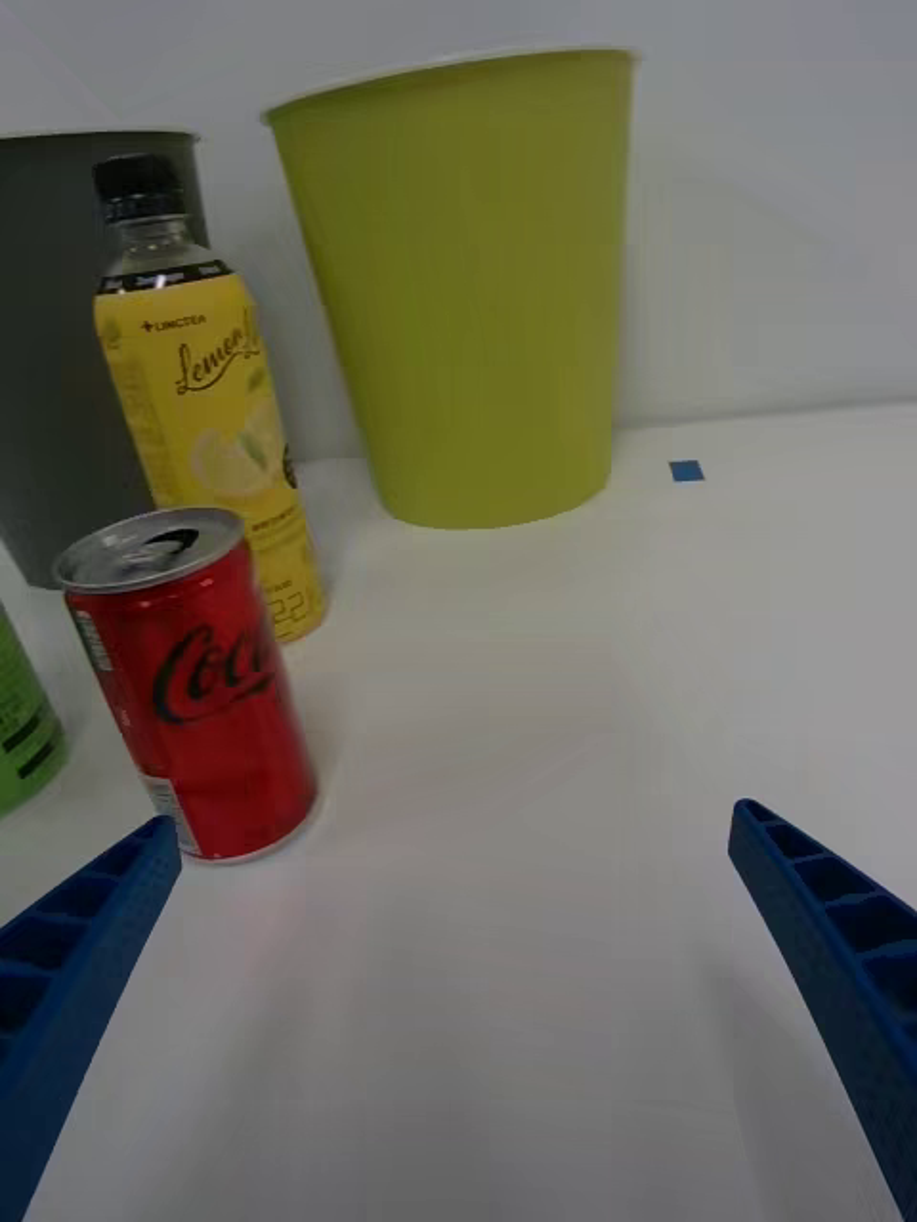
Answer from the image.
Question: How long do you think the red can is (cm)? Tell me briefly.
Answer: About 11.1 cm.

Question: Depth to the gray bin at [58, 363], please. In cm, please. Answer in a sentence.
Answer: The camera is 38.2 cm from the gray bin at [58, 363].

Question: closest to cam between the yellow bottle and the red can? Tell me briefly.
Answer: Going with the red can.

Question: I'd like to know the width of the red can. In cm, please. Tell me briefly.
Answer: Somewhere near 4.9 cm.

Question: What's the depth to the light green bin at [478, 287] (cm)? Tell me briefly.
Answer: Maybe 38.1 cm.

